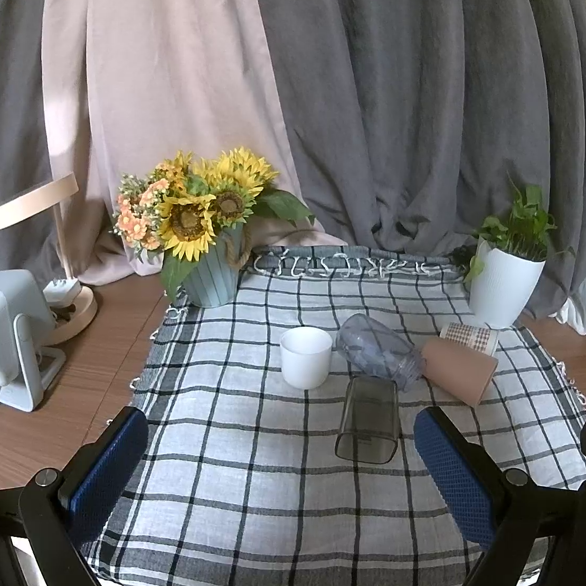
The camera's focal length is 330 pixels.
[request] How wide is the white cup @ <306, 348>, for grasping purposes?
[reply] 6.2cm
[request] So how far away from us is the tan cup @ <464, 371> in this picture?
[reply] 37.3cm
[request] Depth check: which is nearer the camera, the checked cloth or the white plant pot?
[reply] The checked cloth
